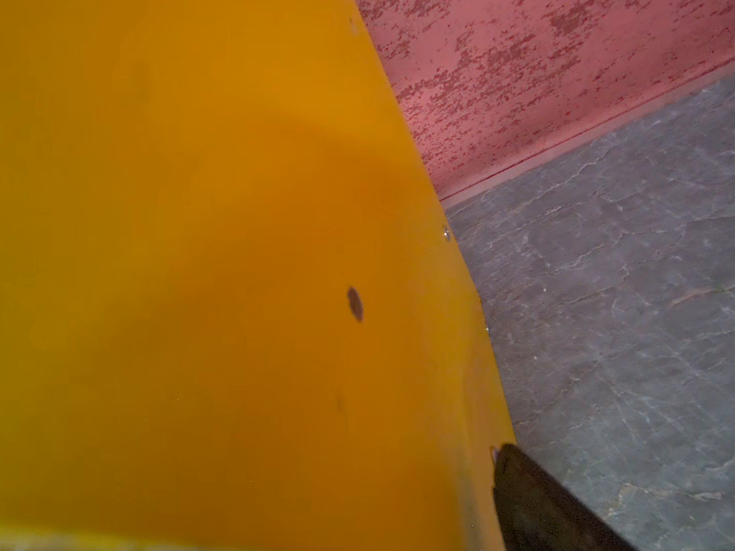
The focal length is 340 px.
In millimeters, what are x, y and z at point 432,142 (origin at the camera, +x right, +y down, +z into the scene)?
(72, -145, 408)

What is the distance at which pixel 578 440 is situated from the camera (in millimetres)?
268

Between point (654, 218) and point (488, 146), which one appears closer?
point (654, 218)

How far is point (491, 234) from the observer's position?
392 mm

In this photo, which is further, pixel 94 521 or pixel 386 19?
pixel 386 19

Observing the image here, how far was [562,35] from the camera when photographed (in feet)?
1.15

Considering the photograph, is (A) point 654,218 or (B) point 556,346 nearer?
(B) point 556,346

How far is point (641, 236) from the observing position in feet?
1.06

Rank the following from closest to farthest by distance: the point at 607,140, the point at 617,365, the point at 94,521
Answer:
the point at 94,521 → the point at 617,365 → the point at 607,140

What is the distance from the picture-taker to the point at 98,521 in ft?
0.08

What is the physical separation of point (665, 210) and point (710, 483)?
199 mm

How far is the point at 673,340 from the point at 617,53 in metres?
0.27

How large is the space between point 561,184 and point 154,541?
43.4 cm

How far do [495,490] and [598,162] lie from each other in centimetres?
38.2

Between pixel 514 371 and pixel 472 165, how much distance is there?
0.24m

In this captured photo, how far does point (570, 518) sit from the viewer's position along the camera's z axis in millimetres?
73

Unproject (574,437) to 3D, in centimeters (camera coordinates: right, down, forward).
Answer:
(14.7, 11.0, 27.0)

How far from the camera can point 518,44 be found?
13.68 inches

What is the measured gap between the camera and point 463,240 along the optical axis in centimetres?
40.3

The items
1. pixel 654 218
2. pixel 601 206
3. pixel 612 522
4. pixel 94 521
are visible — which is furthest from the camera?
pixel 601 206

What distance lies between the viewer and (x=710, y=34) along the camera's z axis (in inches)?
14.82

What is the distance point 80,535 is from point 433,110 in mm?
412

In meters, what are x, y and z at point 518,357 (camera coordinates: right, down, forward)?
(0.127, 0.066, 0.314)
